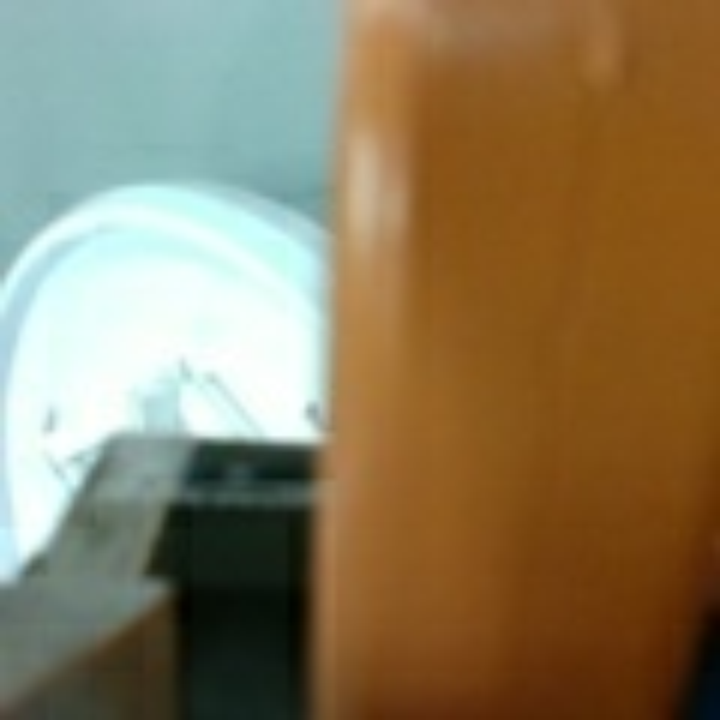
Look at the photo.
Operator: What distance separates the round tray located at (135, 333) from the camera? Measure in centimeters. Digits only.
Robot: 26.1
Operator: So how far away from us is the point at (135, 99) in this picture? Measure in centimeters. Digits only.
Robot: 38.3
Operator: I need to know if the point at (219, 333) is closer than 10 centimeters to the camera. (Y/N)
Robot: N
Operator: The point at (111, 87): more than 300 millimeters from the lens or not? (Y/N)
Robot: Y
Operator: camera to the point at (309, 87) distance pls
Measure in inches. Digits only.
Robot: 12.2
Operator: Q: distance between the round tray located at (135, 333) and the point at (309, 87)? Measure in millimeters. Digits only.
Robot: 109
